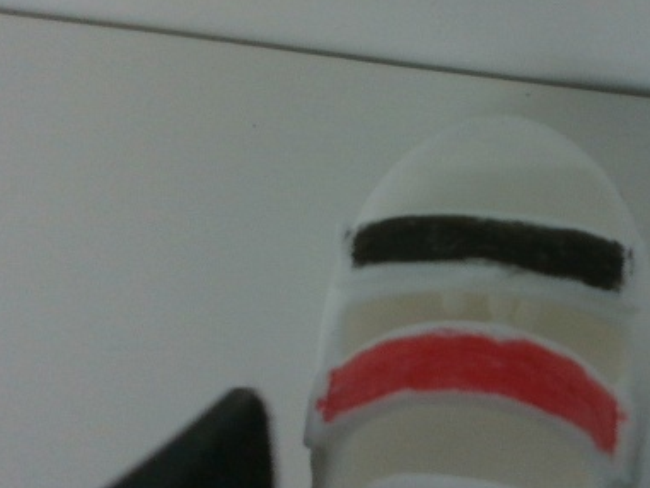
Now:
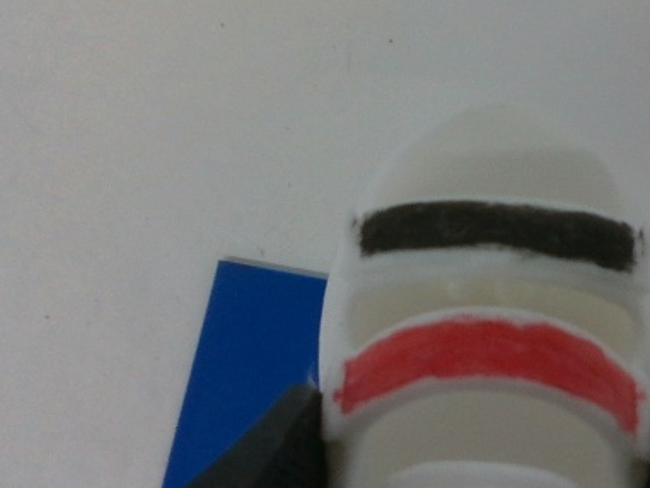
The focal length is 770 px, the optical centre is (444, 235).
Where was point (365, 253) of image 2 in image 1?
moved
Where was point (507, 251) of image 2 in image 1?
moved
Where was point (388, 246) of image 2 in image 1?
moved
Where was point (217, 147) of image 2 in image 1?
out of view
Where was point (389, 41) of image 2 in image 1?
out of view
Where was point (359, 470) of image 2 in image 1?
moved
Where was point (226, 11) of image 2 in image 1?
out of view
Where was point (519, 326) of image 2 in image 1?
moved
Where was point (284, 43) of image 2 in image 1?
out of view
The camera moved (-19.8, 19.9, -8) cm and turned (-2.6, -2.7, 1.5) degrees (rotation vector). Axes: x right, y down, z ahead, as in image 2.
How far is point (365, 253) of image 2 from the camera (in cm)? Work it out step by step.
Match in image 1: it moved, so can't triangulate
Depth by eye ≈ 12.3 cm
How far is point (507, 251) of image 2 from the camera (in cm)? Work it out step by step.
Match in image 1: it moved, so can't triangulate
Depth by eye ≈ 11.5 cm
